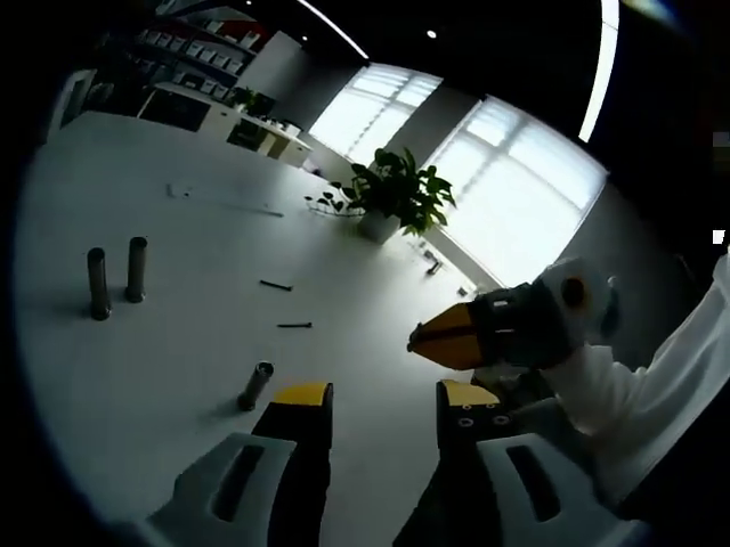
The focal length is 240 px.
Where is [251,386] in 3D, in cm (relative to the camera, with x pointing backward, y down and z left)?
(-15.4, 8.4, 9.9)

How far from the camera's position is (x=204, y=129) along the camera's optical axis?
1747mm

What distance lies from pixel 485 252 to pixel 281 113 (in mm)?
4890

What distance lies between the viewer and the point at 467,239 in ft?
7.842

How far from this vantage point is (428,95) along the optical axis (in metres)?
2.571

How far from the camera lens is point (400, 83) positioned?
9.112 ft

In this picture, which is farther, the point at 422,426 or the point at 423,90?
the point at 423,90

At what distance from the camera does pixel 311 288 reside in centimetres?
38.7

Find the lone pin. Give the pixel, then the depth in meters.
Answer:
[253,386], 0.153 meters

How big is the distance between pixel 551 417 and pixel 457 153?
2.798 m

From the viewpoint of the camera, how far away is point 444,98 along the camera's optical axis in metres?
2.378

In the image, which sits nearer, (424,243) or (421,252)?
(421,252)

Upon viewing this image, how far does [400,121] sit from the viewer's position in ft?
9.157

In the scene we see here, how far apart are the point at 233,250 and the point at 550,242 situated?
2545mm

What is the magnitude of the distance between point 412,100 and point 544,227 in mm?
2428

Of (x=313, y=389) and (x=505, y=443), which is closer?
(x=505, y=443)

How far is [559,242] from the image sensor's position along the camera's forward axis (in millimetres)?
1903

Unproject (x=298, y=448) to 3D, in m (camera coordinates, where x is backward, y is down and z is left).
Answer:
(-0.060, 0.054, 0.026)
